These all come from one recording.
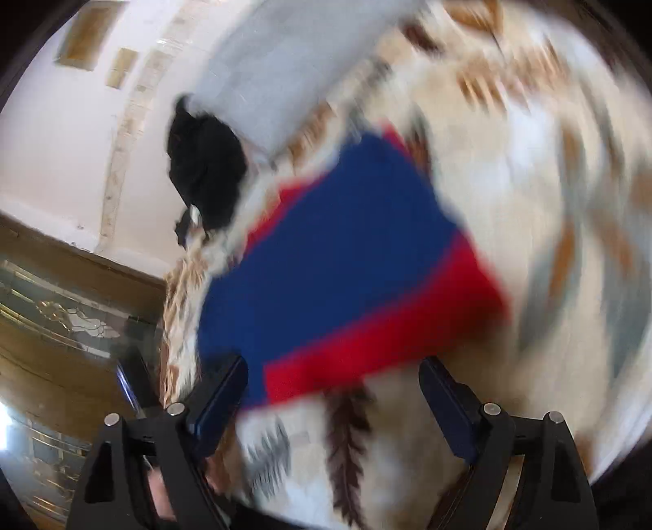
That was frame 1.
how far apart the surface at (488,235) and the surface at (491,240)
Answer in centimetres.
0.4 cm.
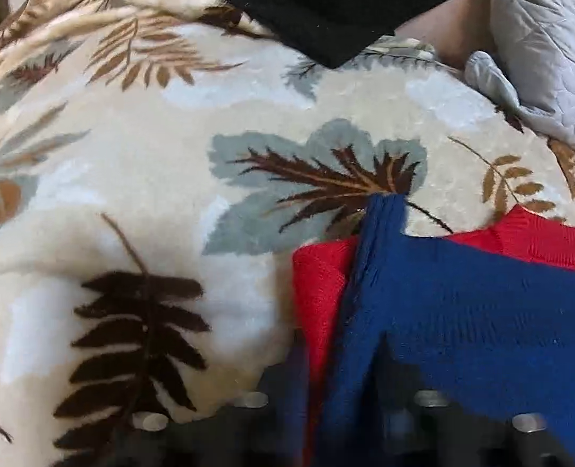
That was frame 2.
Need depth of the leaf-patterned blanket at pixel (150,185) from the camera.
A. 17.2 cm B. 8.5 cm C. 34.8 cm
A. 17.2 cm
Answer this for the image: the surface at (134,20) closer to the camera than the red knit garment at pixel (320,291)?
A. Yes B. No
B. No
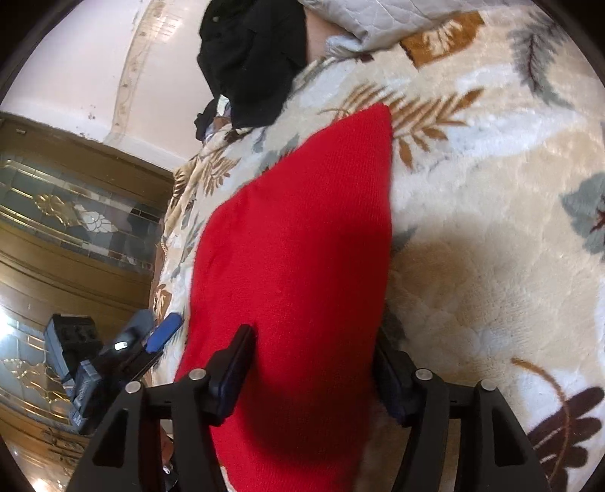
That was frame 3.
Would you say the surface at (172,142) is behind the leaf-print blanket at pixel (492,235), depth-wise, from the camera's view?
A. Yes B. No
A. Yes
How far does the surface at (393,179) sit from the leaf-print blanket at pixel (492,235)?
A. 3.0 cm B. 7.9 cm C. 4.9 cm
B. 7.9 cm
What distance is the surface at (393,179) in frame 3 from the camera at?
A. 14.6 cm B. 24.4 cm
A. 14.6 cm
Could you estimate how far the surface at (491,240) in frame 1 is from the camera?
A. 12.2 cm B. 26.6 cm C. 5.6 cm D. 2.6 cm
A. 12.2 cm
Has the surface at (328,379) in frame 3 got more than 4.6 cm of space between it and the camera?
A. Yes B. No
A. Yes
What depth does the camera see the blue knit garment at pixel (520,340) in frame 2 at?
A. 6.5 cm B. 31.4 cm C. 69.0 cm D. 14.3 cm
D. 14.3 cm
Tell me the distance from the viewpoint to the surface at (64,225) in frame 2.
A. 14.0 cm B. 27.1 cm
A. 14.0 cm
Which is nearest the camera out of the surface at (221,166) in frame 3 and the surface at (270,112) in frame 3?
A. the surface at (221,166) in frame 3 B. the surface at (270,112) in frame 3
B. the surface at (270,112) in frame 3
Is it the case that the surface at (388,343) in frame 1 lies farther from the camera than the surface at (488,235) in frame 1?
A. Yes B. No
A. Yes
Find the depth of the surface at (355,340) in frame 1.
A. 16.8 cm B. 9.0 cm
A. 16.8 cm
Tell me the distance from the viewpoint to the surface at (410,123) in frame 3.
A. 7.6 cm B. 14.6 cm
B. 14.6 cm
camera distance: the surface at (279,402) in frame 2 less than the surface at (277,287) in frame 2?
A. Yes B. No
A. Yes
